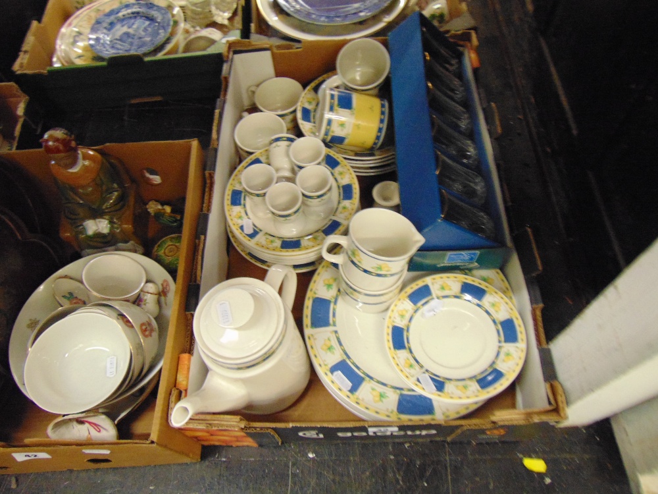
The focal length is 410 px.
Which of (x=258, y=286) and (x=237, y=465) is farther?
(x=237, y=465)

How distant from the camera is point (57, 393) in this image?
0.67 m

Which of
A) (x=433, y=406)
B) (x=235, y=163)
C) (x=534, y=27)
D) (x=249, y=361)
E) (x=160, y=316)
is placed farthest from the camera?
(x=534, y=27)

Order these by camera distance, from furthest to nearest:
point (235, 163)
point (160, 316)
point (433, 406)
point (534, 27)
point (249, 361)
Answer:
point (534, 27), point (235, 163), point (160, 316), point (433, 406), point (249, 361)

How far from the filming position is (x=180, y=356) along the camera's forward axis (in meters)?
0.65

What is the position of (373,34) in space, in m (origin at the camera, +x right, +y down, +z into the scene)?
(0.11, -0.52, 1.00)

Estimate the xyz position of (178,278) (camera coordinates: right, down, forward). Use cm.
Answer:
(-25, 5, 70)

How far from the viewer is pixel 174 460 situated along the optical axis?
2.41ft

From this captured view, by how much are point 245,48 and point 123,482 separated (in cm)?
92

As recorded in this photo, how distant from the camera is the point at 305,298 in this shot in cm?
80

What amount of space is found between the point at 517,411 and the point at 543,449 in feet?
0.82

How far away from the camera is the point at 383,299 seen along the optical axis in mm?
745

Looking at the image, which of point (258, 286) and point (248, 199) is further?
point (248, 199)

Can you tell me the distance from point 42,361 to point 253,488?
0.42 meters

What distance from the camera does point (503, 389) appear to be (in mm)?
694

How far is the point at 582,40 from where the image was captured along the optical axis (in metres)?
1.05

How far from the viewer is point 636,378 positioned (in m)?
0.53

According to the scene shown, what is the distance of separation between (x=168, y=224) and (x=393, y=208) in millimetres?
516

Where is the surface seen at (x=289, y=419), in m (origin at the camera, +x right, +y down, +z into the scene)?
(-0.07, 0.31, 0.74)

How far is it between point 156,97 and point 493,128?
0.84m

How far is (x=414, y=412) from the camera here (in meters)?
0.69

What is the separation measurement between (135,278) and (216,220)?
191 millimetres

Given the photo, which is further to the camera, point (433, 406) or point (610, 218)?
point (610, 218)
